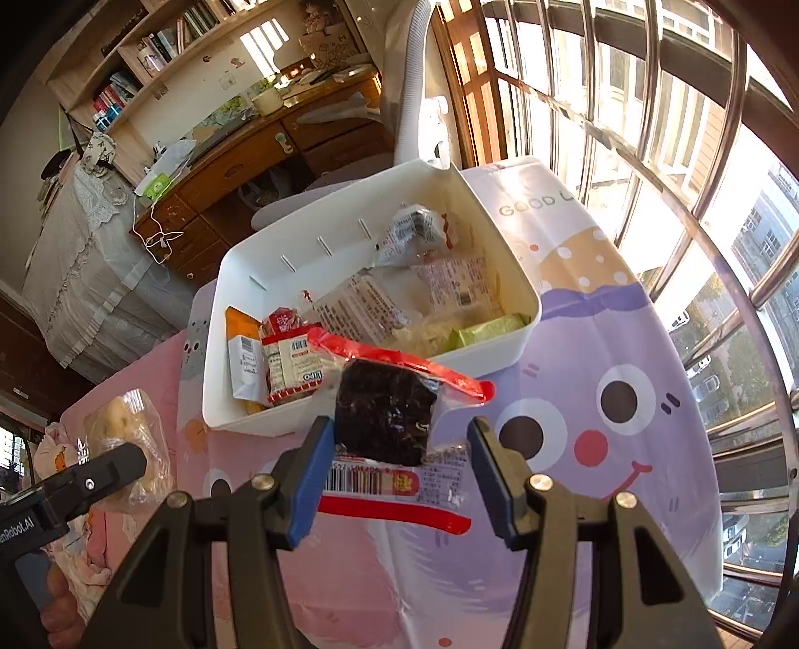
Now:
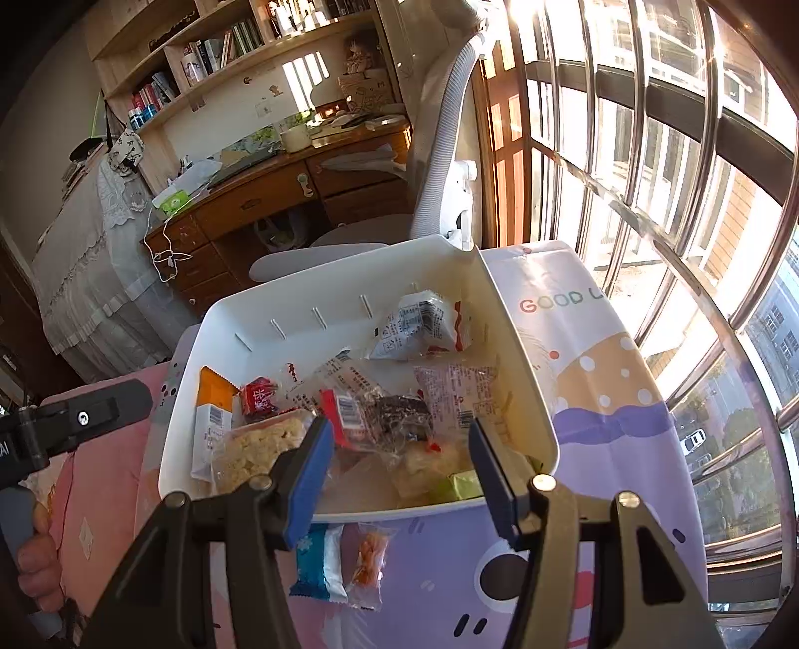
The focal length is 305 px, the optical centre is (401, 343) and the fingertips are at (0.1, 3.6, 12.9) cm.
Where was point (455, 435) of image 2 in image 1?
[456, 309]
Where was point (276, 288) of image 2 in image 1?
[281, 226]
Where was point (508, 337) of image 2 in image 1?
[490, 231]
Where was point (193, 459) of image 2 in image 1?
[233, 384]
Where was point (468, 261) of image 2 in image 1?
[448, 177]
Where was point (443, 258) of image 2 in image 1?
[426, 177]
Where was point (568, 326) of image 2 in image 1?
[544, 224]
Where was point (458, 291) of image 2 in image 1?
[443, 204]
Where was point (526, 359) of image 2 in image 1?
[507, 246]
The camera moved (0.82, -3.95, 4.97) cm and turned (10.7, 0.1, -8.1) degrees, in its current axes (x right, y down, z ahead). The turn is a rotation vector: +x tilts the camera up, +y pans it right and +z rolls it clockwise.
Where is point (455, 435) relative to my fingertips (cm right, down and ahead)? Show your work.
In image 1: (456, 309)
Lens distortion: small
Corrected for the turn = (456, 309) rotated by (-10.7, -0.1, 8.1) degrees = (456, 374)
Shift in y = 374 - 435 = -61 px
Pixels from centre = 374 - 343 = 31 px
Depth = (focal length × move down - pixels from centre × move ahead) / shift = (305 × (-3.95) - 31 × 4.97) / (-61) = (-1204.75 - 154.07) / (-61) = -1358.82 / (-61) = 22.3 cm
Right of the camera ≈ 4.1 cm
Down from the camera ≈ 7.0 cm
Offset = (right, down, depth) - fingertips = (4.1, 7.0, 22.3) - (0.1, 3.6, 12.9) = (4.0, 3.4, 9.4) cm
Would closing now pinch that exact spot? no
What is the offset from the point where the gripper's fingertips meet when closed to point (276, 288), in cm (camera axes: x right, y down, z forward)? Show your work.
In image 1: (281, 226)
Lens distortion: too large to triangulate
Depth by eye ≈ 32.1 cm
Right of the camera ≈ -14.0 cm
Down from the camera ≈ -6.3 cm
Offset = (right, down, depth) - fingertips = (-14.0, -6.3, 32.1) - (0.1, 3.6, 12.9) = (-14.1, -9.9, 19.2) cm
Would closing now pinch that exact spot? no
